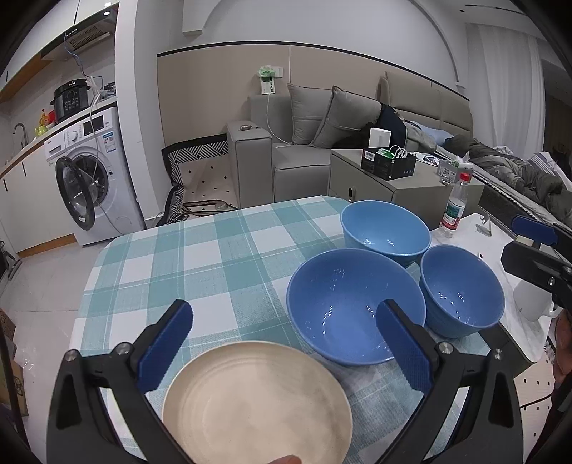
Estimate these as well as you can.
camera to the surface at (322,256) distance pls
roughly 0.293 metres
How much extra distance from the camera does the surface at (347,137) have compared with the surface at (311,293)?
roughly 1.013 metres
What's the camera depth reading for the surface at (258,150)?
roughly 0.985 metres
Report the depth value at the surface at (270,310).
roughly 0.322 metres
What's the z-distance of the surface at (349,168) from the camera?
roughly 0.797 metres
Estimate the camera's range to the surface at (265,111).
roughly 1.425 metres
